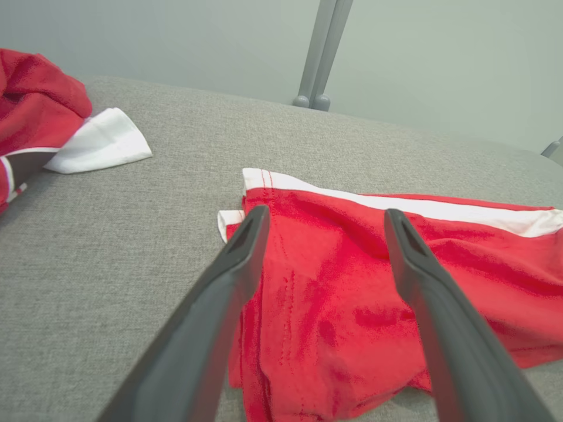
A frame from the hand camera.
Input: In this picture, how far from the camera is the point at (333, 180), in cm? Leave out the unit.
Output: 24.6
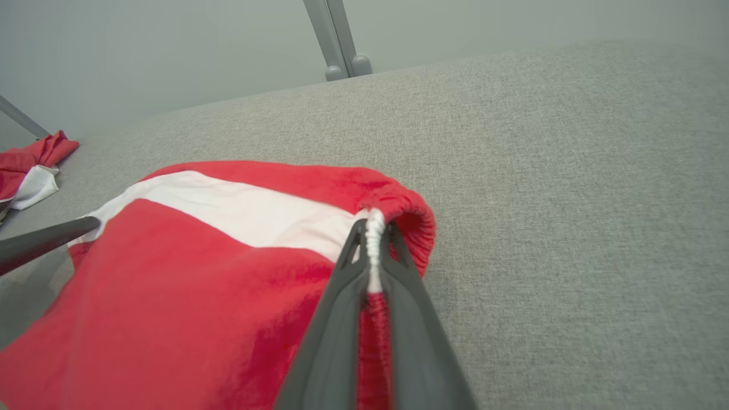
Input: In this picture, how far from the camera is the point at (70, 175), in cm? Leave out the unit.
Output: 32.2
